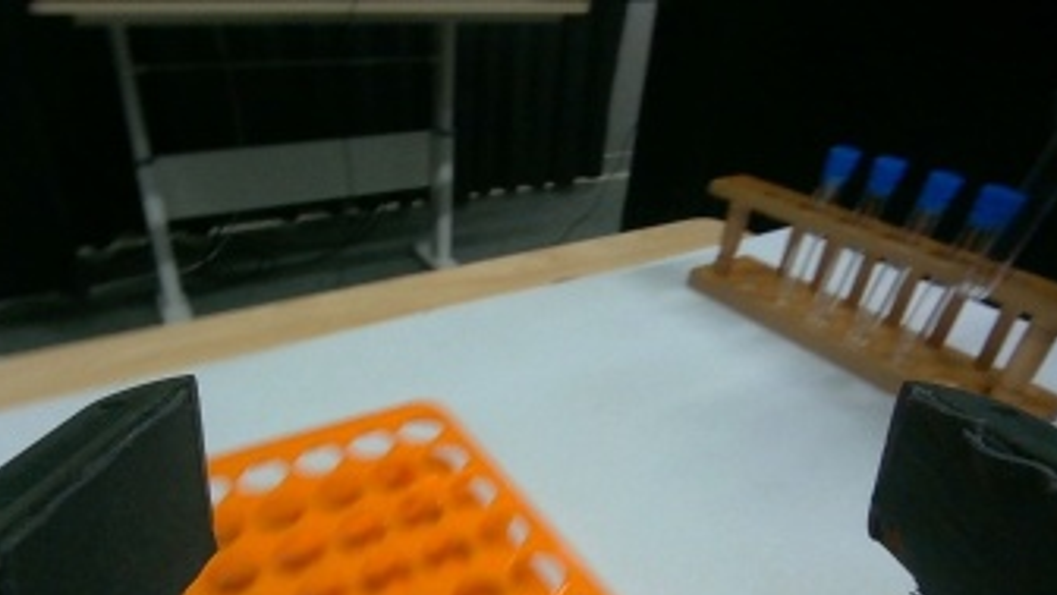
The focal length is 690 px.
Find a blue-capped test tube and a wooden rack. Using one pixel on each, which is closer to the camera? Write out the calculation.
Blue-capped test tube: pixel (945, 181), depth: about 38.3 cm
Wooden rack: pixel (750, 284), depth: about 51.7 cm
Comparison: 38.3 < 51.7
Closer: blue-capped test tube
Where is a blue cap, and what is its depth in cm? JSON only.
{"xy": [1001, 199], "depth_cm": 36.2}
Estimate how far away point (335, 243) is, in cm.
215.6
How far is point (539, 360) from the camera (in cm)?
43.8
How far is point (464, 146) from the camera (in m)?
2.397
